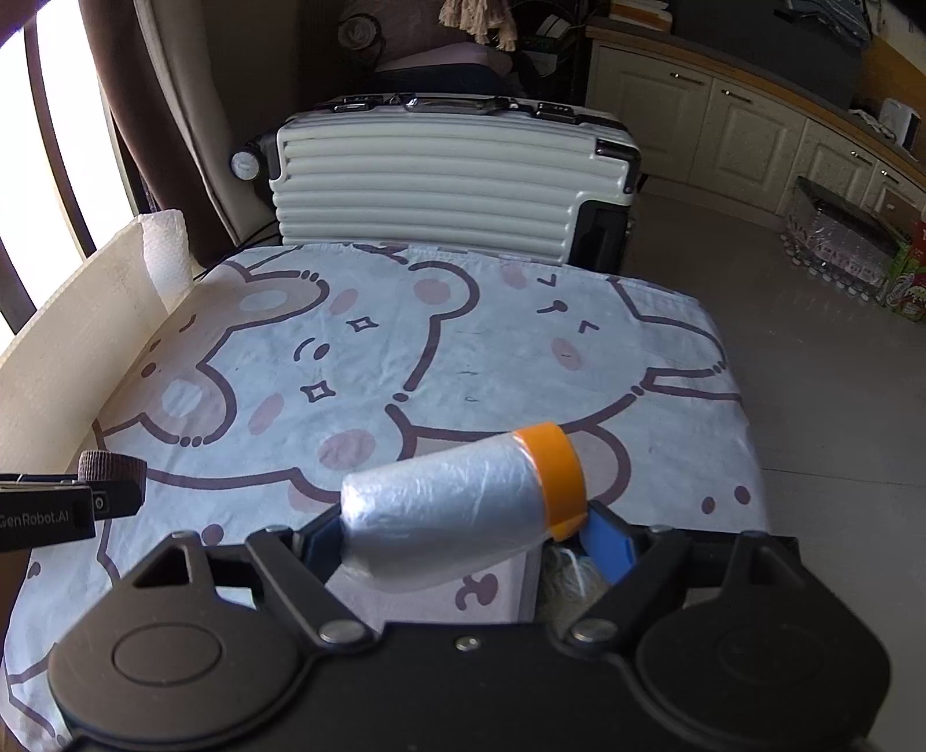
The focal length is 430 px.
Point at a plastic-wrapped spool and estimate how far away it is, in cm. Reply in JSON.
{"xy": [456, 509], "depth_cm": 11.7}
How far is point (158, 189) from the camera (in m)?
0.445
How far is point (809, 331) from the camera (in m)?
0.802
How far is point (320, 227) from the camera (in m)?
0.552
